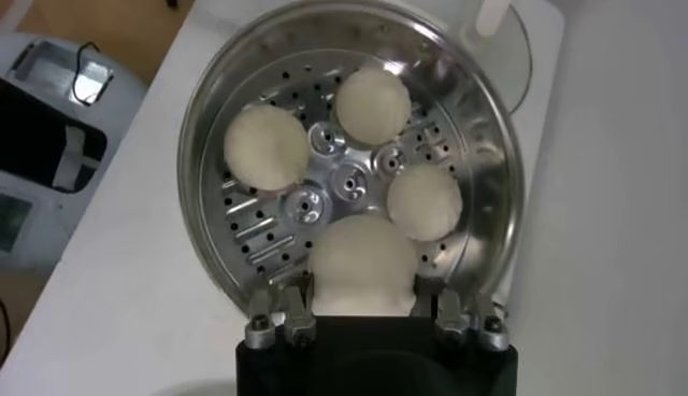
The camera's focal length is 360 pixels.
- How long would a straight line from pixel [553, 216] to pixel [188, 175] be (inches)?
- They're about 20.4 inches apart.
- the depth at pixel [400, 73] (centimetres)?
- Close to 38.6 centimetres.
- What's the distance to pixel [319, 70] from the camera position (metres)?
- About 0.366 metres.
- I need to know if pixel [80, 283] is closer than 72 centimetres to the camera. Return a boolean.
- True
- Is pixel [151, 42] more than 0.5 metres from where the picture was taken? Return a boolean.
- True
